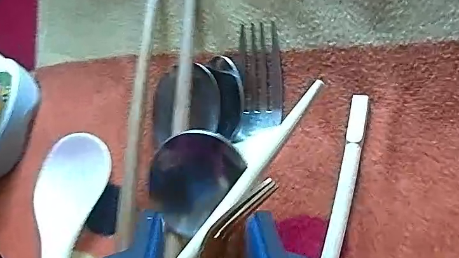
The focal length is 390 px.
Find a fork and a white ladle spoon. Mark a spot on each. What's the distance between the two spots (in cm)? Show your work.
Fork: pixel (259, 67), depth ≈ 18.1 cm
White ladle spoon: pixel (72, 178), depth ≈ 20.8 cm
Gap in the image plane ≈ 11.3 cm
Depth gap = 20.8 − 18.1 = 2.7 cm
Total distance = √(gap in the image plane² + depth gap²) = √(11.3² + 2.7²) = 11.6 cm
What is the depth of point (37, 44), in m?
0.281
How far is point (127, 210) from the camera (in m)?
0.173
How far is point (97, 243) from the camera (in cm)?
18.8
